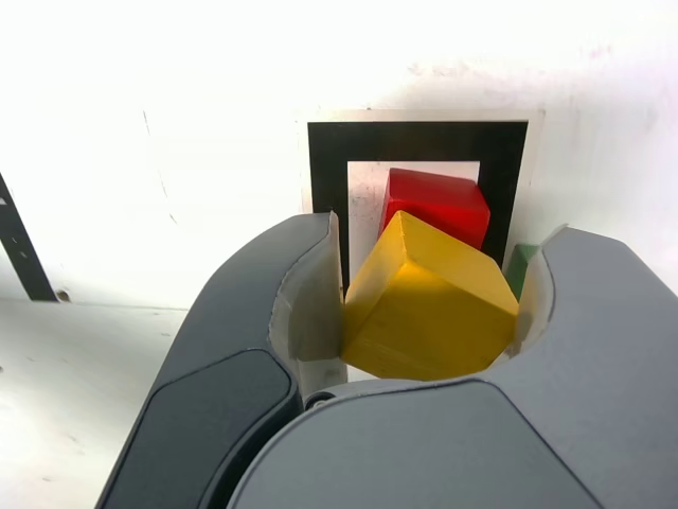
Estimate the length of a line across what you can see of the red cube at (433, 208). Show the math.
True size ≈ 4.1 cm
Edge pixels: (384, 201), (488, 217)
Apparent size = √((488 − 384)² + (217 − 201)²) = 105 px
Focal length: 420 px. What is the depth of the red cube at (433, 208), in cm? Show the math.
Depth = focal length × true size / apparent size = 420 × 4.1 / 105 = 16.4 cm
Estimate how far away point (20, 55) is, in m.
0.191
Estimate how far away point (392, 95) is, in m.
0.180
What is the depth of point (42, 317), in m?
0.271
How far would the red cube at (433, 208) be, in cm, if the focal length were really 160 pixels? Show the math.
Depth = focal length × true size / apparent size = 160 × 4.1 / 105 = 6.2 cm
